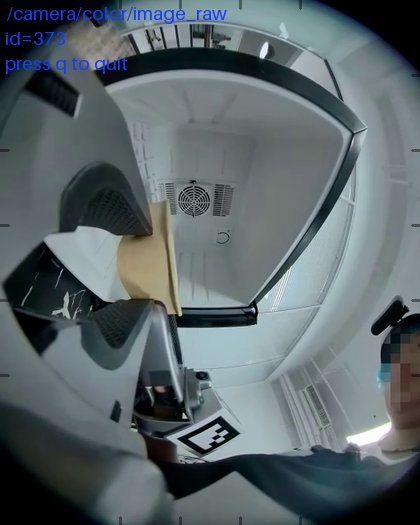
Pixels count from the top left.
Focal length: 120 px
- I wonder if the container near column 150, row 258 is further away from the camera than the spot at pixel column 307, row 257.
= no
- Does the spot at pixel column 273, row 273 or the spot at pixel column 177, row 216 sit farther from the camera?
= spot at pixel column 177, row 216
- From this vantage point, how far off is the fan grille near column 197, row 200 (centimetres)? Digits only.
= 29.4
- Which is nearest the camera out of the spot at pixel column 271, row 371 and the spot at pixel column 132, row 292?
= spot at pixel column 132, row 292
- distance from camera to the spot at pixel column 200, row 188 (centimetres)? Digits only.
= 27.4
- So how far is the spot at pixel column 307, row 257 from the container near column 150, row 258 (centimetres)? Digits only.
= 113.3
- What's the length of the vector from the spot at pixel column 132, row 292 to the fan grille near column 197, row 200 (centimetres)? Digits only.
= 27.6
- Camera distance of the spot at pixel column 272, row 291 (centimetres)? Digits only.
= 95.5
